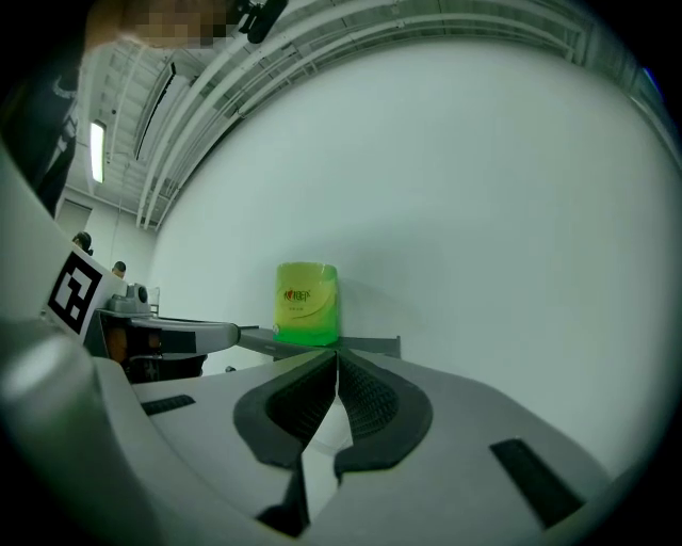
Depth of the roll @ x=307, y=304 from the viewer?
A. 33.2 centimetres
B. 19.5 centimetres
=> B.
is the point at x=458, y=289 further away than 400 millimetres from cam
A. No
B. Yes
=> A.
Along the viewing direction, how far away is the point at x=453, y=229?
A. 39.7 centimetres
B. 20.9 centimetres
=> B.
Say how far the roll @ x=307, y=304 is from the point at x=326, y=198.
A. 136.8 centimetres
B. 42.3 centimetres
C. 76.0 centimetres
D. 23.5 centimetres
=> D.
